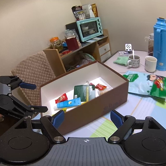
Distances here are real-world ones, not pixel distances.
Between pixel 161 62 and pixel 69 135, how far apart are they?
26.57 inches

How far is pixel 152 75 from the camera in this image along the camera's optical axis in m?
0.39

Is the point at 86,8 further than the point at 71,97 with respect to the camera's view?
Yes

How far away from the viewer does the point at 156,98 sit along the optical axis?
340mm

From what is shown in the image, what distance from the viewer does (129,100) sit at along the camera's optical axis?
15.29 inches

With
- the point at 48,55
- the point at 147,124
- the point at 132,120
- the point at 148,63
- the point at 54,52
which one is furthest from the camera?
the point at 48,55

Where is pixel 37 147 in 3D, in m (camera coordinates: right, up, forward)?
(-0.026, -0.036, 0.040)

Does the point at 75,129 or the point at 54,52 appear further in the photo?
the point at 54,52

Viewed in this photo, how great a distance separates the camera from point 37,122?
0.276 ft

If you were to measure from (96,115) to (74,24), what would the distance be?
1.13 metres

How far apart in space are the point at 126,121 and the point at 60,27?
143.3cm

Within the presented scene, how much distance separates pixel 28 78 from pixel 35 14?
2.775ft

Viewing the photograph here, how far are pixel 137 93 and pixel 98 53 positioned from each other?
1.02 metres

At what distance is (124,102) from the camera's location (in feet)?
1.27

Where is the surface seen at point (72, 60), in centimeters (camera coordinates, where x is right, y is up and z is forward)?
(-16.8, 35.5, 148.8)

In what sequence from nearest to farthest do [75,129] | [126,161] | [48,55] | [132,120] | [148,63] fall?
[126,161] → [132,120] → [75,129] → [148,63] → [48,55]

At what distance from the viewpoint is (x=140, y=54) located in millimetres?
719

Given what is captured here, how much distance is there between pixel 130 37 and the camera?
111.1cm

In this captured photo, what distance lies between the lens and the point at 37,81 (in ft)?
3.16

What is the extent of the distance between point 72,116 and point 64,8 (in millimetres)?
1503

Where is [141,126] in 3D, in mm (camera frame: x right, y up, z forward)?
(62, -45, 79)

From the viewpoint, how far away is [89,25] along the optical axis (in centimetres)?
115.0

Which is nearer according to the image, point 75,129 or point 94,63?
point 75,129
